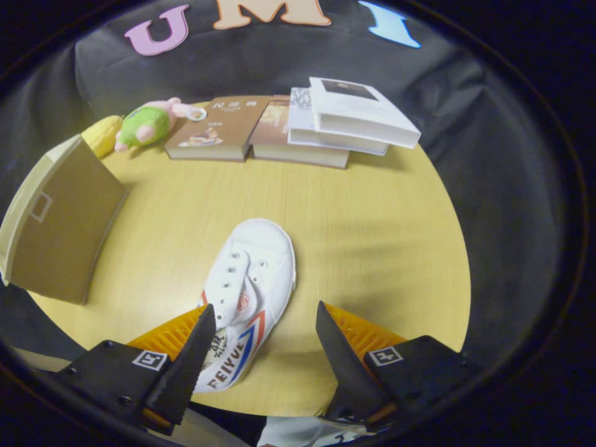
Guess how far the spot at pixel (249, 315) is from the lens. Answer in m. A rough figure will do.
That's 0.18 m.
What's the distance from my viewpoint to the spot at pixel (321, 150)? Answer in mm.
Around 309 mm.
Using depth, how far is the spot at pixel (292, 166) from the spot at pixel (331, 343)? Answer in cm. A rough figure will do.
My estimate is 30 cm.
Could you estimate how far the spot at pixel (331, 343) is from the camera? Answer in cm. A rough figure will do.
Its depth is about 10 cm.
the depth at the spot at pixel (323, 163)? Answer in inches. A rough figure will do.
Looks like 13 in.
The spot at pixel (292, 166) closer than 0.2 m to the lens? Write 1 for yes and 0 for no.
0
